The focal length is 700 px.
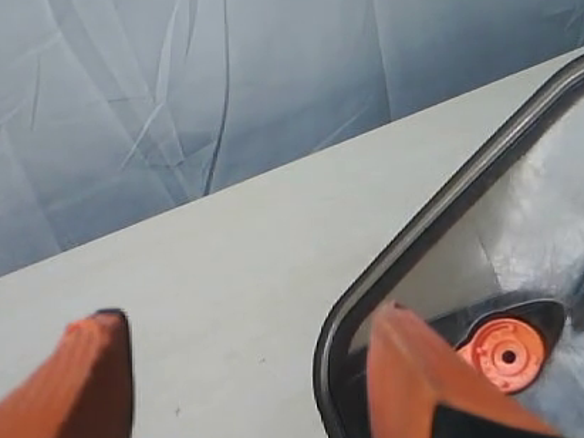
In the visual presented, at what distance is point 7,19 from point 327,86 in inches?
13.33

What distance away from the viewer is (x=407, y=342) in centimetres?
10.4

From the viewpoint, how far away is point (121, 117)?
69.8 centimetres

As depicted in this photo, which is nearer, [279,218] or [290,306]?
[290,306]

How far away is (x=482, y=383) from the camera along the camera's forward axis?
3.73 inches

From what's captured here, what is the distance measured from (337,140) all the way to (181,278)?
0.312m

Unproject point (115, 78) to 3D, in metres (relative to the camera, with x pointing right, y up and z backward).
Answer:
(-0.174, 0.139, -0.677)

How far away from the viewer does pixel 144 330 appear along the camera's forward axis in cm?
53.0

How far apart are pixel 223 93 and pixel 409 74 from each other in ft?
0.728

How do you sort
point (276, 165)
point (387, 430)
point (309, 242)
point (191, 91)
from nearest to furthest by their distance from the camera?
point (387, 430)
point (309, 242)
point (191, 91)
point (276, 165)

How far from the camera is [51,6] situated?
24.36 inches

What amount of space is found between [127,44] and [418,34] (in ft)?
1.064

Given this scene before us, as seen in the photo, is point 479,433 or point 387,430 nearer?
point 479,433

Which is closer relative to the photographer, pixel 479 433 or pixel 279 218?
pixel 479 433

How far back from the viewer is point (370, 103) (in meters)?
0.803

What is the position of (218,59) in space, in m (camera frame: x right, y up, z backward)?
(-0.076, 0.164, -0.707)

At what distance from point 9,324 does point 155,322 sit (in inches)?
5.04

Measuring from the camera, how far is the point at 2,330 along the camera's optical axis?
1.835 feet

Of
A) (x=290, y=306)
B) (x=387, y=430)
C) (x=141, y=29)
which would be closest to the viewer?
(x=387, y=430)

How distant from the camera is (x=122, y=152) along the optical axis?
0.718 metres

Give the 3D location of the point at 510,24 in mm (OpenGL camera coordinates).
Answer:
(252, 225, -820)

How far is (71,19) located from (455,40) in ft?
1.399

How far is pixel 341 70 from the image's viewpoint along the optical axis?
767mm
